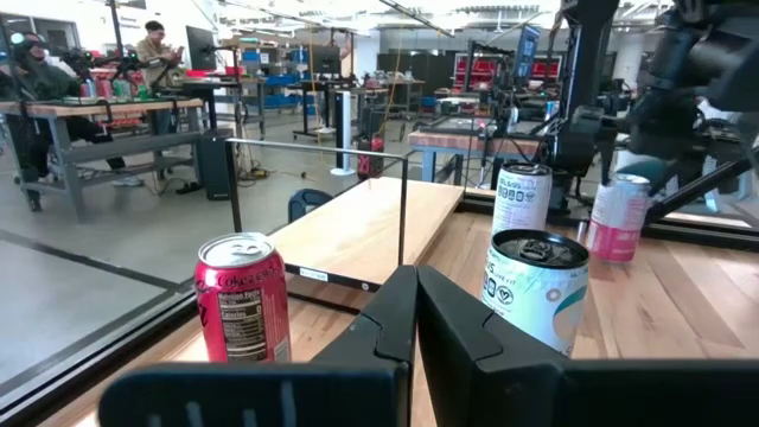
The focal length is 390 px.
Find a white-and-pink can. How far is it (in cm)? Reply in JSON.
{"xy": [620, 206], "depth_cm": 53.0}
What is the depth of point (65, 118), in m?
2.792
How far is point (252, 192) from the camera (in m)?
3.475
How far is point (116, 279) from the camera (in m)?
2.129
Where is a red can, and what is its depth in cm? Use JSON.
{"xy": [241, 286], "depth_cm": 26.4}
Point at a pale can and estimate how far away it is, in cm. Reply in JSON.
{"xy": [536, 267], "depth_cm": 20.5}
